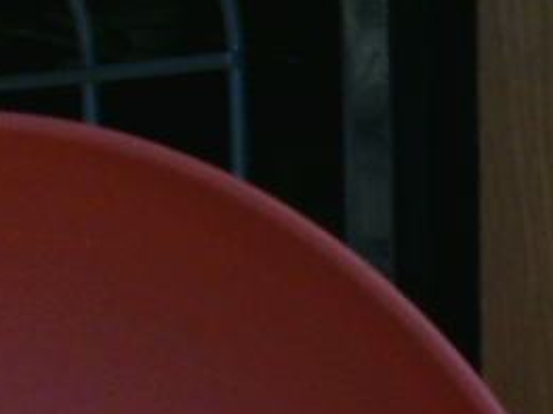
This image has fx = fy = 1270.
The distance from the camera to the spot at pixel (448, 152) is 0.262 meters.
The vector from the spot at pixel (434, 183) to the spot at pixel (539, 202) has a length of 0.024 meters.
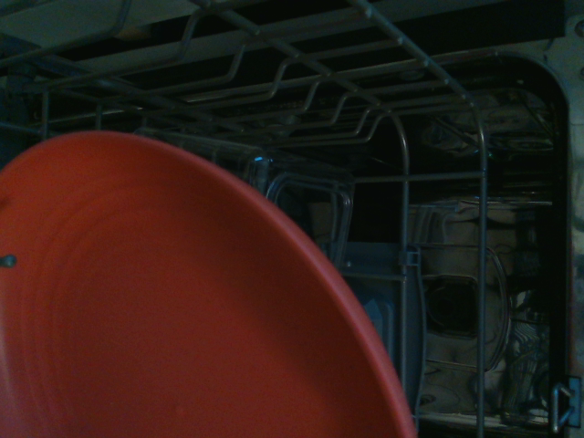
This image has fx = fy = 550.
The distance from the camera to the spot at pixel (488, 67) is 0.365 meters.
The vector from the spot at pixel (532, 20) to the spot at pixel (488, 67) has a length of 0.038 meters.
